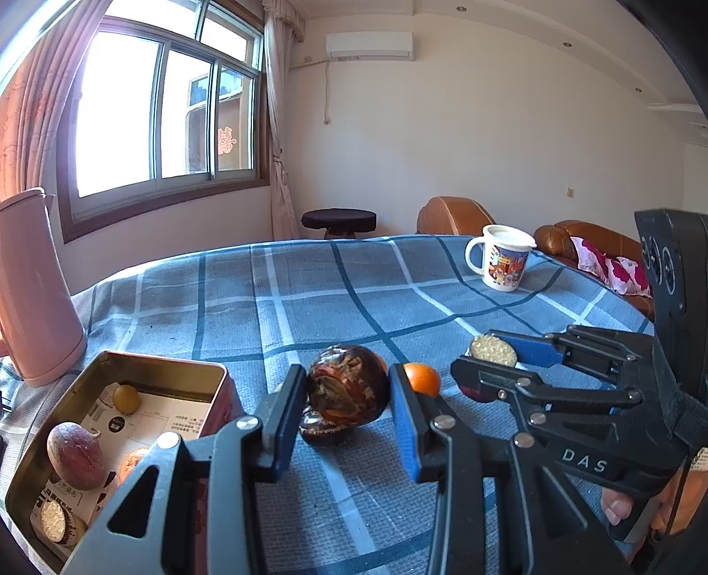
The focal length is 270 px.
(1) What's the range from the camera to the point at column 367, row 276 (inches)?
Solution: Its depth is about 16.0 inches.
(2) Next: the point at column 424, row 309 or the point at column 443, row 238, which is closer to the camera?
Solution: Closer: the point at column 424, row 309
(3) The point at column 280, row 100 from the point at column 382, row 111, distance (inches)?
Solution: Around 35.4 inches, point to point.
